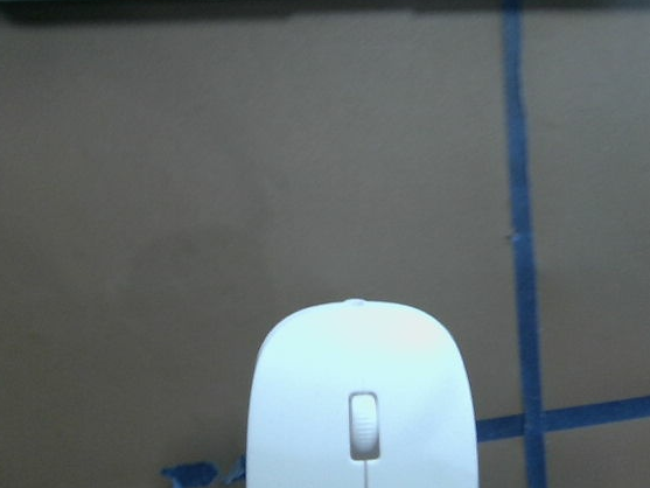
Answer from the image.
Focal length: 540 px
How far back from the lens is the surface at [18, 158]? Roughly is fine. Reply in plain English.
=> From where the picture was taken, the surface at [18, 158] is about 207 millimeters away.
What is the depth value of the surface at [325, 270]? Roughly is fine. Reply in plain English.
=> The z-distance from the camera to the surface at [325, 270] is 227 millimeters.
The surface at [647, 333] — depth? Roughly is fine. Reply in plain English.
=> The picture puts the surface at [647, 333] at a depth of 252 millimeters.
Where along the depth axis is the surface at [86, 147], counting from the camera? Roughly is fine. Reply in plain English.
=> The surface at [86, 147] appears at a camera distance of 211 millimeters.
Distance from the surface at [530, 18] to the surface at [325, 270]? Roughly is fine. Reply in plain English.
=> The real-world distance between the surface at [325, 270] and the surface at [530, 18] is approximately 145 millimeters.
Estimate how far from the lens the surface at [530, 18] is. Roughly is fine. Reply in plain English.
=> The range from the camera to the surface at [530, 18] is 241 millimeters.
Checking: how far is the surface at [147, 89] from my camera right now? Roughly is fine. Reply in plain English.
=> The surface at [147, 89] lies at roughly 214 millimeters from the camera.
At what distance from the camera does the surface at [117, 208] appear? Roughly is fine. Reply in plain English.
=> Measured from the camera, the surface at [117, 208] is 213 millimeters away.
